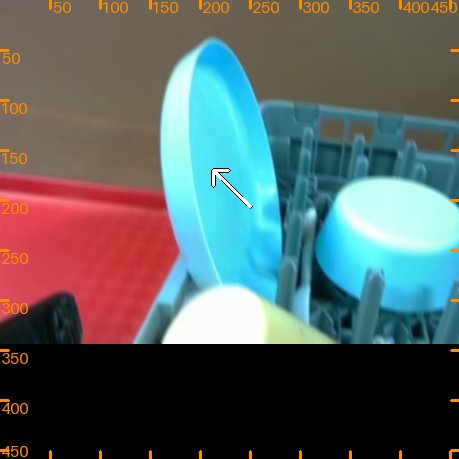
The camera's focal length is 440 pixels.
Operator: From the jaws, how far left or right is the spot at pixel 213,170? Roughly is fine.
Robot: 5 cm to the left
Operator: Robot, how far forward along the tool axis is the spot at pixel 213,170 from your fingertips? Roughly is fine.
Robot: 20 cm
